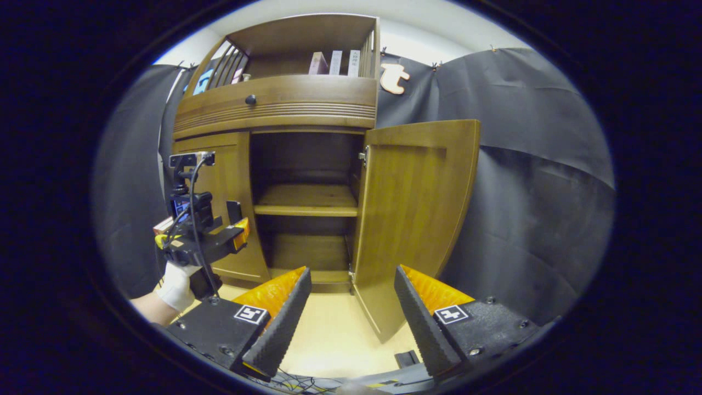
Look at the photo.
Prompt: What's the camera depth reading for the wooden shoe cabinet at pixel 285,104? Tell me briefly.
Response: 0.302 metres.

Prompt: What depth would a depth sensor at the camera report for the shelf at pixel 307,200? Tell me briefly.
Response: Maybe 0.478 metres.

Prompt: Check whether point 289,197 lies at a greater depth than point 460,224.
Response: Yep

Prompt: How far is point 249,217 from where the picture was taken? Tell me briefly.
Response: Point 249,217 sits about 0.402 metres away.

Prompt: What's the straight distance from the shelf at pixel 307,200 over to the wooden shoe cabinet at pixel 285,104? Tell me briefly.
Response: Close to 0.293 metres.

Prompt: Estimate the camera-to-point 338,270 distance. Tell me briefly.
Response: I'd estimate 0.569 metres.

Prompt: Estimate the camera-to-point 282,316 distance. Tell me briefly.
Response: Point 282,316 sits about 0.072 metres away.

